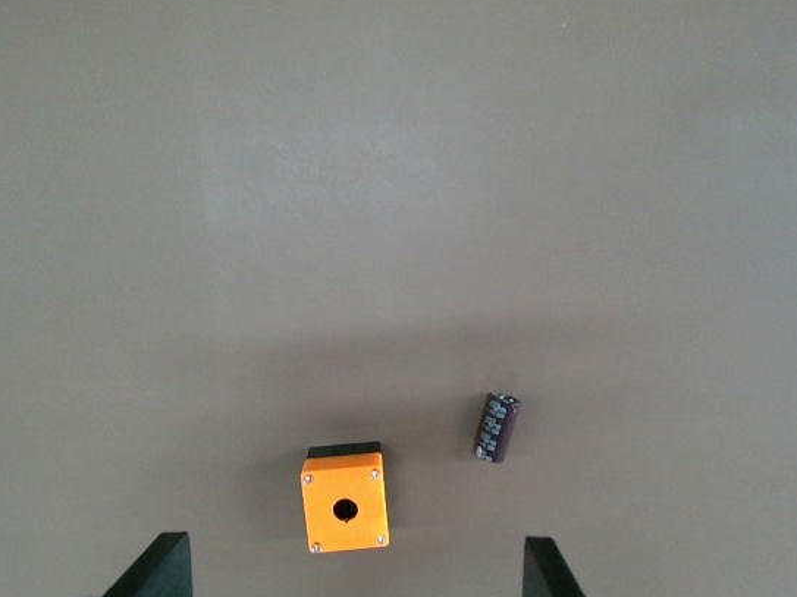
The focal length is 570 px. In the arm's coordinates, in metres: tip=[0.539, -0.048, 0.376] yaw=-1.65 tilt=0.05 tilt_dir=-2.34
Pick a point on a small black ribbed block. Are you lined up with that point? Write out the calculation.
Small black ribbed block: at (499, 426)
Where the gripper would land: (368, 348)
Offset right in the image ≈ 0.120 m
Offset up in the image ≈ -0.072 m
Image right, in the arm's axes = (cos(yaw), sin(yaw)) = (cos(-1.65), sin(-1.65)) = (-0.079, -0.997)
Image up, in the arm's axes = (-sin(yaw), cos(yaw)) = (0.997, -0.079)
Move = offset right × image right + offset up × image up = 0.120 × (-0.079, -0.997) + (-0.072) × (0.997, -0.079) = (-0.081, -0.114) m
New position = tip + move = (0.539, -0.048) + (-0.081, -0.114) = (0.458, -0.162) m
Distance to move = √((-0.081)² + (-0.114)²) = 0.140 m
Lined up (within 0.02 m)? 0.140 ≥ 0.02, so no
